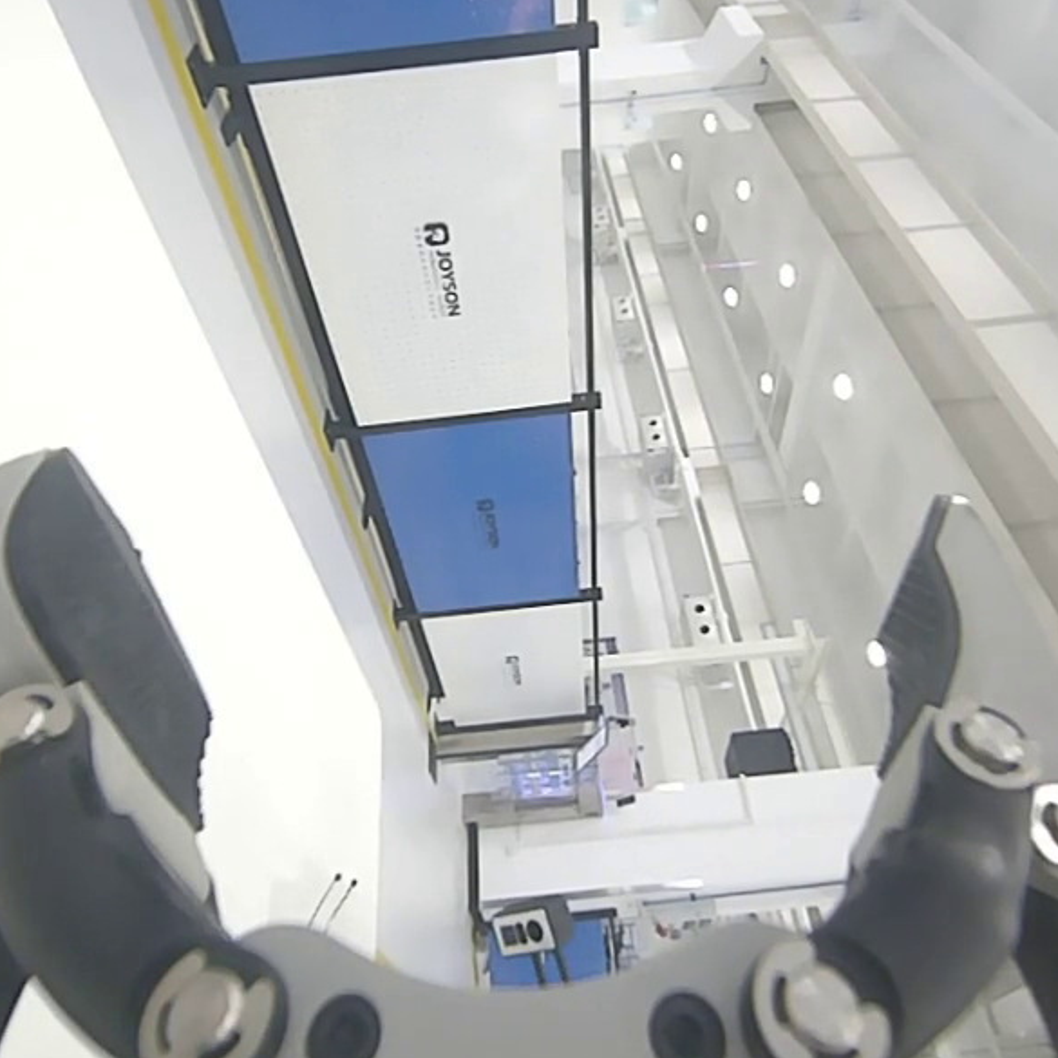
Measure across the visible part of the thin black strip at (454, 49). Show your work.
Physical size ≈ 101.0 cm
Edge pixels: (203, 79), (598, 33)
Apparent size = √((598 - 203)² + (79 - 33)²) = 398 px
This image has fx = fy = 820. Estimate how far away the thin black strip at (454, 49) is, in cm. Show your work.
Depth = focal length × physical size / apparent size = 820 × 101.0 / 398 = 208.1 cm
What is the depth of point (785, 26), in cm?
511.0
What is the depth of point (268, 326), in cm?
246.2
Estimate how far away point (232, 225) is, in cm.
227.2
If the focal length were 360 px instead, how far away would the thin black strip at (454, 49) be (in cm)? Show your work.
Depth = focal length × physical size / apparent size = 360 × 101.0 / 398 = 91.4 cm
